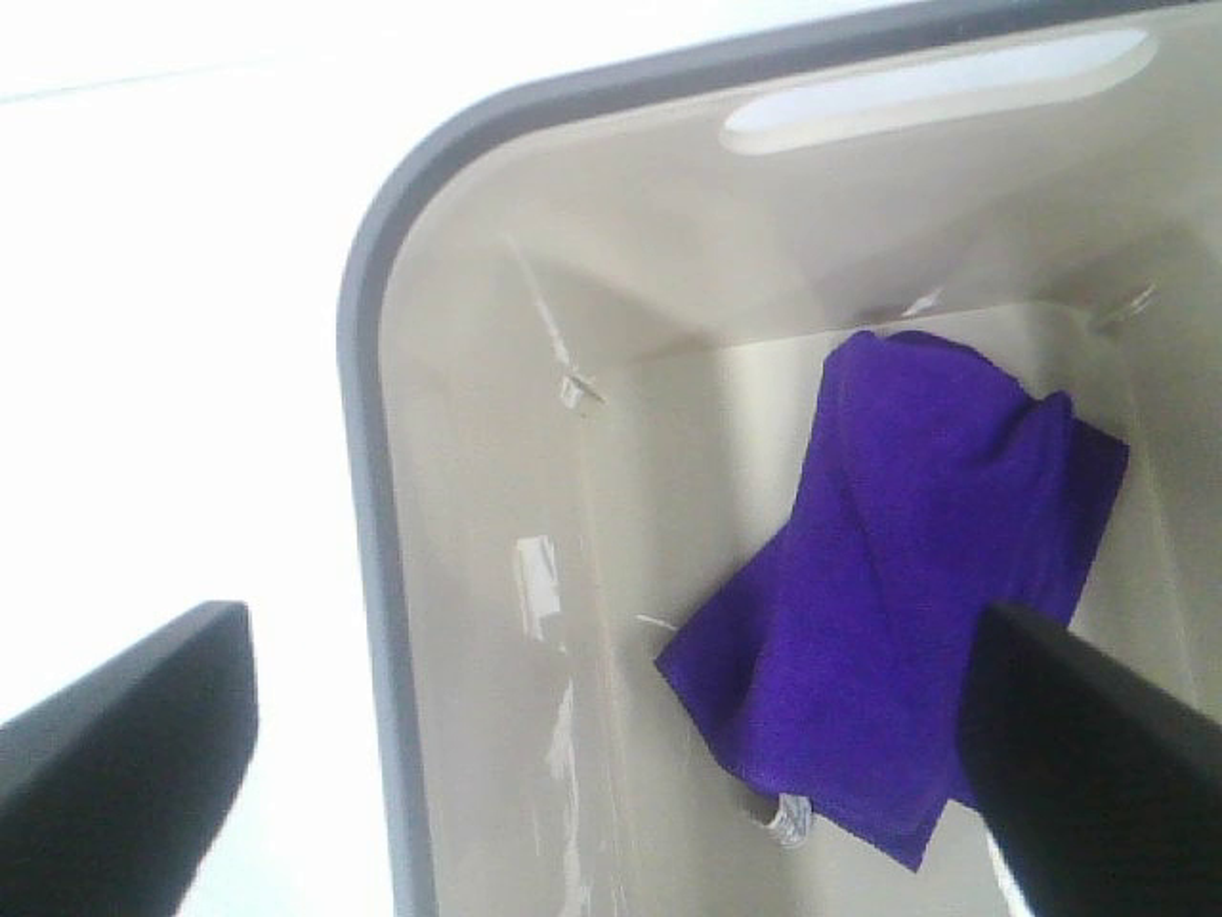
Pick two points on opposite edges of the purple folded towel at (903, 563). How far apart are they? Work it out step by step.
Physical span ≈ 16.6 cm
Edge pixels: (780, 793), (1007, 373)
Span in pixels = √((1007 - 780)² + (793 - 373)²) = 477 px
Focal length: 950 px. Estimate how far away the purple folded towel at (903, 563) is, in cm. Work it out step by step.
Distance = focal length · physical span / span in pixels = 950 · 16.6 / 477 = 33.1 cm
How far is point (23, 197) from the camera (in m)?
0.43
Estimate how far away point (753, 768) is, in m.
0.32
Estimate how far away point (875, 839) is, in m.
0.33
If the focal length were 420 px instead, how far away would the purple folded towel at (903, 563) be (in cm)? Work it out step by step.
Distance = focal length · physical span / span in pixels = 420 · 16.6 / 477 = 14.6 cm
